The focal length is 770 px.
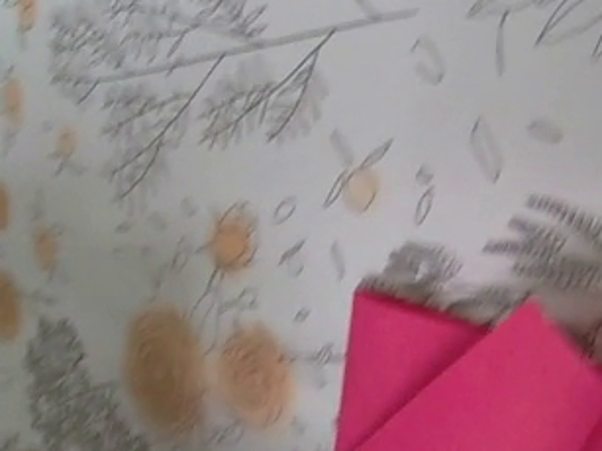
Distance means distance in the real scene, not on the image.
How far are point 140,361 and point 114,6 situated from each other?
113 mm

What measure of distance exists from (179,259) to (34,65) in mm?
105

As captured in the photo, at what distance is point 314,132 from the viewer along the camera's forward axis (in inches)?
7.62

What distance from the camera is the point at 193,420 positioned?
0.232m

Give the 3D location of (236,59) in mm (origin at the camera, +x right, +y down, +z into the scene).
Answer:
(-17, -44, 212)

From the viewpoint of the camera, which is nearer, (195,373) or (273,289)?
(273,289)

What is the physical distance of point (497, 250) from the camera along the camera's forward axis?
15.8 cm

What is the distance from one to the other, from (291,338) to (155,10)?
10.7 cm

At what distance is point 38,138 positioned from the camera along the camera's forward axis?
0.288 metres

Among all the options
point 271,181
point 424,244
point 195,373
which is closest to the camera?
point 424,244

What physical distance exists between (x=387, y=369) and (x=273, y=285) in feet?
0.141

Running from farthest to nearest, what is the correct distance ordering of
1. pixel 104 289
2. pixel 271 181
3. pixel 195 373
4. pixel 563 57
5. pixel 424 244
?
pixel 104 289
pixel 195 373
pixel 271 181
pixel 424 244
pixel 563 57

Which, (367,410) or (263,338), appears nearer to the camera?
(367,410)

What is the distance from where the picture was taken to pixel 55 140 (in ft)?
0.915

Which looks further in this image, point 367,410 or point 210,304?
point 210,304

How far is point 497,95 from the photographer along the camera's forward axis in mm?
158

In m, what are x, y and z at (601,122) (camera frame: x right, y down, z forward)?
(0.057, -0.019, 0.142)

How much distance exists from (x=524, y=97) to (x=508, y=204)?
22mm

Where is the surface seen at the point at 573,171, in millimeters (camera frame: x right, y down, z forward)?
(53, -10, 146)

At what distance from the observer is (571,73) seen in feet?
0.480

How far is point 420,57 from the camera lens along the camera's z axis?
0.559 feet

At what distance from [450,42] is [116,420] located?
0.562 ft

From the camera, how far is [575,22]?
0.145 m
